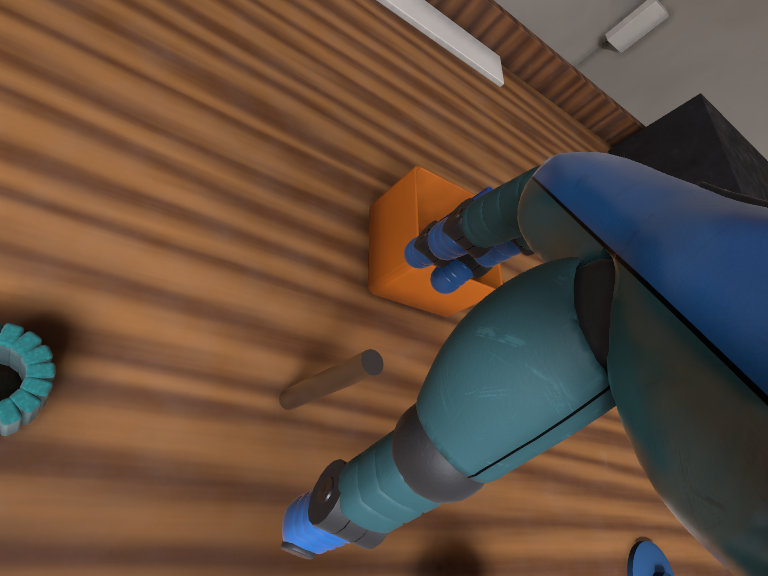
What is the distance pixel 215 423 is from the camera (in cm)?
40.7

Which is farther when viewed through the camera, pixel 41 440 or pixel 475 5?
pixel 475 5

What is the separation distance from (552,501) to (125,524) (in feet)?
1.626

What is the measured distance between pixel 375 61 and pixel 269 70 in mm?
210

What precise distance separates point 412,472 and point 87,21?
56.8 cm

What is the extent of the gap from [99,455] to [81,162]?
250 millimetres

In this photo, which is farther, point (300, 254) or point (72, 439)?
point (300, 254)

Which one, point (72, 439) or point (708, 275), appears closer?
point (708, 275)

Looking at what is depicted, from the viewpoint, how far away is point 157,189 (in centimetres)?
45.4

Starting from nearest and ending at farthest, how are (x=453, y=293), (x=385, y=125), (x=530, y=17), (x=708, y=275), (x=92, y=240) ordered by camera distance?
(x=708, y=275)
(x=92, y=240)
(x=453, y=293)
(x=385, y=125)
(x=530, y=17)

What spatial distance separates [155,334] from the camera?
40.5cm

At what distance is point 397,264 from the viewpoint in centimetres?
52.0

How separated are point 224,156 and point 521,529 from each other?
0.543 m

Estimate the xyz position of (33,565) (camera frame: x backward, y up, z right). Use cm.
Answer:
(-30.9, -17.8, -22.5)

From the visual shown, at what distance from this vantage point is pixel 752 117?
4.968 feet

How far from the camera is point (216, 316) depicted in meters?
0.442

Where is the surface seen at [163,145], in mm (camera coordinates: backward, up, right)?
(-475, 141, -218)

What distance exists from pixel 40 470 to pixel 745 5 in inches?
87.98

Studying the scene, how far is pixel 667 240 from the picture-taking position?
0.235ft

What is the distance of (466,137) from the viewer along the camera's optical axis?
2.700 feet

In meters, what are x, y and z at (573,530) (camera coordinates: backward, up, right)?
(-0.619, -0.313, 0.244)

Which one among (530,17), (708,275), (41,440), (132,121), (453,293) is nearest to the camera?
(708,275)

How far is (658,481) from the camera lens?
0.216 feet
